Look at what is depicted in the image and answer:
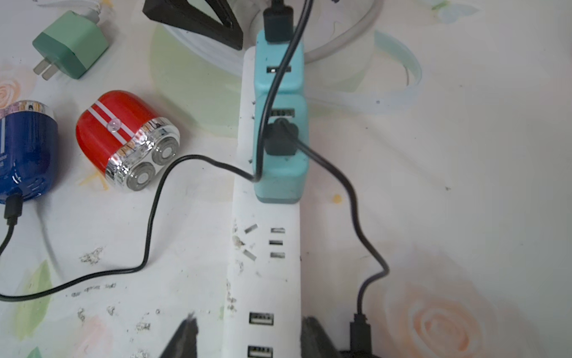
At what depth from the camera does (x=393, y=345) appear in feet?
0.554

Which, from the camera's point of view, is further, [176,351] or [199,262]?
[199,262]

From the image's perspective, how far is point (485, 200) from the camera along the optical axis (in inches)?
7.80

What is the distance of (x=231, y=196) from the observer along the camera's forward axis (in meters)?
0.195

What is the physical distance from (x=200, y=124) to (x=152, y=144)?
47mm

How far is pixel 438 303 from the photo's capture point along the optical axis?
0.177 meters

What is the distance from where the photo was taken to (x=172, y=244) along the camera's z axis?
0.184 metres

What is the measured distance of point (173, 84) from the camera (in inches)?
9.04

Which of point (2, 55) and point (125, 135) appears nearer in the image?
point (125, 135)

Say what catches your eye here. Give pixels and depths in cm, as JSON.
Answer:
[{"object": "teal adapter", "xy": [294, 81], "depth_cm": 14.0}, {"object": "blue shaver", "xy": [15, 152], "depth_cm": 17.3}, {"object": "power strip", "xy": [266, 275], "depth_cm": 15.4}]

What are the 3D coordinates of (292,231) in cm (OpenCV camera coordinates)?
(0.2, 2.7, 16.2)

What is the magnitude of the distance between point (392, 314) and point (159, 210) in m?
0.159

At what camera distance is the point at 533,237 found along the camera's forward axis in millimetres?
191

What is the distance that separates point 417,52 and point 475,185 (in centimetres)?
10.6

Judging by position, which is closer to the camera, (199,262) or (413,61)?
(199,262)

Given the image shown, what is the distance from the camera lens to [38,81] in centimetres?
23.3

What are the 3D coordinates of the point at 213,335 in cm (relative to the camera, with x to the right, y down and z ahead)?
(-4.4, 8.6, 16.7)

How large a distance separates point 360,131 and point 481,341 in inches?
5.16
